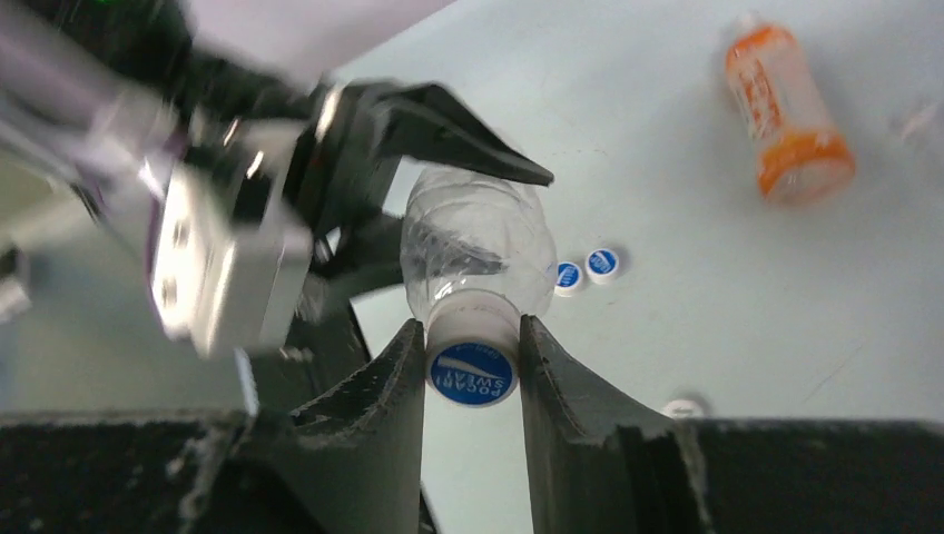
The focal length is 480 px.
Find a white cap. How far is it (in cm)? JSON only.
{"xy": [473, 330], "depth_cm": 13.8}
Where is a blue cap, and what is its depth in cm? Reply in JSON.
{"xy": [473, 377], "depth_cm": 13.9}
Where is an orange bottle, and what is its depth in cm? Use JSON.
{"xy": [804, 156], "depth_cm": 37.4}
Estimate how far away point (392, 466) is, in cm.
7.1
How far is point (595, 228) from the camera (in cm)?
46.5
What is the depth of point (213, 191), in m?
0.125
